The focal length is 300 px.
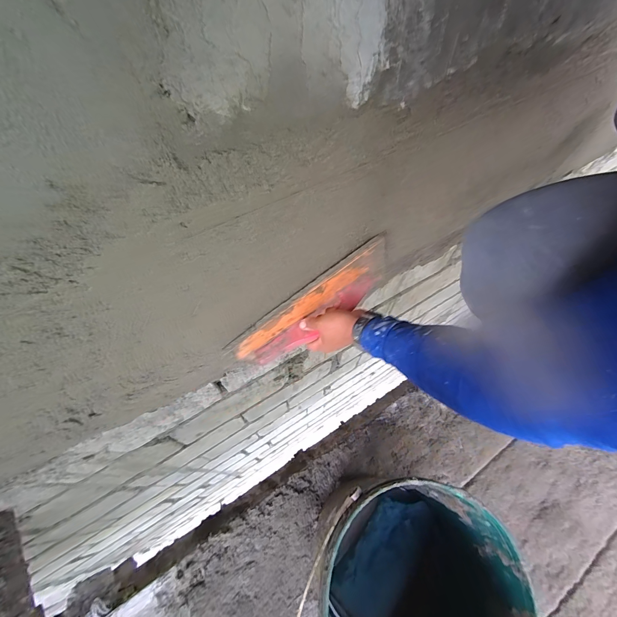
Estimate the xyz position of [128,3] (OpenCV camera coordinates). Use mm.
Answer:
(-104, -176, 171)

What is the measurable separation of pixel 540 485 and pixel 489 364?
0.274 m

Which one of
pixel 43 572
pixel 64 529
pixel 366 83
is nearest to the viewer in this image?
pixel 366 83

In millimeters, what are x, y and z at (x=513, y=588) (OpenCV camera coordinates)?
(176, 240, 256)

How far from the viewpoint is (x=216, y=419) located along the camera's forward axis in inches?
38.17

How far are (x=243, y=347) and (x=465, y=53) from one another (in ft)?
1.657

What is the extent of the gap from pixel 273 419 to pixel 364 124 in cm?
136.3

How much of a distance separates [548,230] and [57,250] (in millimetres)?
455

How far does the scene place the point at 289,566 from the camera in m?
0.399

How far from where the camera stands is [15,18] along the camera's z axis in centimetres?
15.5

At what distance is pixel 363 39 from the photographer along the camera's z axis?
0.864 ft

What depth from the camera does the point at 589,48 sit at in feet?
1.554

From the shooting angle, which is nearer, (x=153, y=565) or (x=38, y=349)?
(x=38, y=349)

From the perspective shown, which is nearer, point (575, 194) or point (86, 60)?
point (86, 60)

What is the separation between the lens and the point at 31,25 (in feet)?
0.523

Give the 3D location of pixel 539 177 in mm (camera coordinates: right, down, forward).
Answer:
(606, -343, 780)

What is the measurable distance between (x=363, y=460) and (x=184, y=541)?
0.342 meters

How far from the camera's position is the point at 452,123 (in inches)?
16.51

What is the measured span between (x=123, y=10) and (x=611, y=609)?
776 mm

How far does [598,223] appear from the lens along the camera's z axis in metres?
0.278

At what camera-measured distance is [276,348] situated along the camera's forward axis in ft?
1.869

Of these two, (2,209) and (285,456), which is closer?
(2,209)

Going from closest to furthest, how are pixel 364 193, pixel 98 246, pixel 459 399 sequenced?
pixel 98 246, pixel 459 399, pixel 364 193
